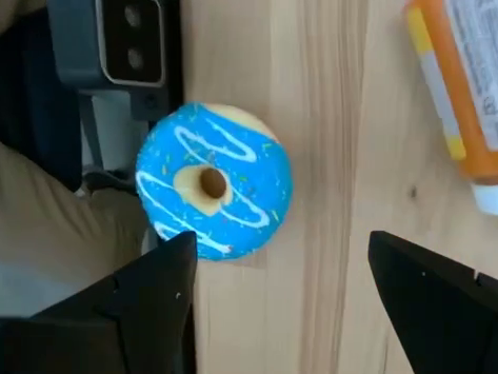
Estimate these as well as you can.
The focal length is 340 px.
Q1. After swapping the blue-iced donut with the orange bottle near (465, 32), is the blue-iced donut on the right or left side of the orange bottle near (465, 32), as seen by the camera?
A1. right

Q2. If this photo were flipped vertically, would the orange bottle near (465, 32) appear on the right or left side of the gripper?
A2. right

